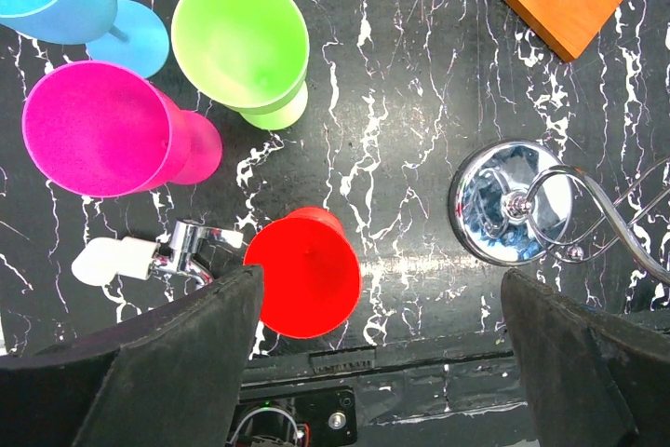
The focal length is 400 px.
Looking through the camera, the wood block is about 43.6 centimetres away.
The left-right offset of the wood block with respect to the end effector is 19.8 centimetres right.
